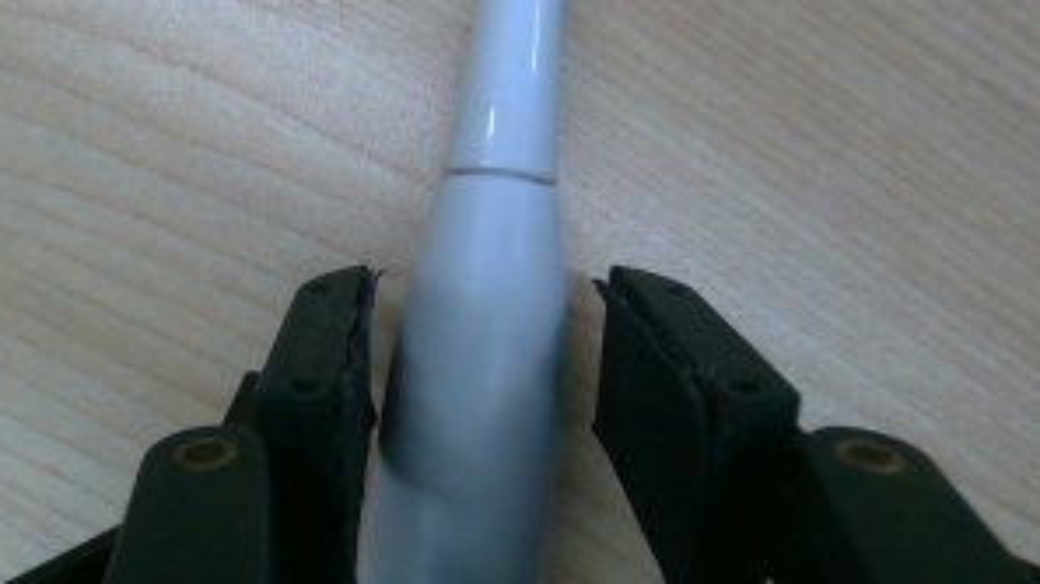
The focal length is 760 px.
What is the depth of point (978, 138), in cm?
11.4
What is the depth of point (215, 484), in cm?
6.4
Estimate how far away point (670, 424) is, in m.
0.08
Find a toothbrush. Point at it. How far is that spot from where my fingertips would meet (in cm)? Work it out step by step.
Where the fingertips would meet: at (482, 323), depth ≈ 11.2 cm
Toothbrush: at (467, 438), depth ≈ 8.4 cm
Forward = object depth - fingertip depth = 8.4 - 11.2 = -2.8 cm
Right of the fingertips ≈ -0.4 cm
Down from the fingertips ≈ 1.1 cm
Distance = sqrt(forward^2 + right^2 + down^2) = sqrt((-2.8)^2 + (-0.4)^2 + 1.1^2) = 3.0 cm
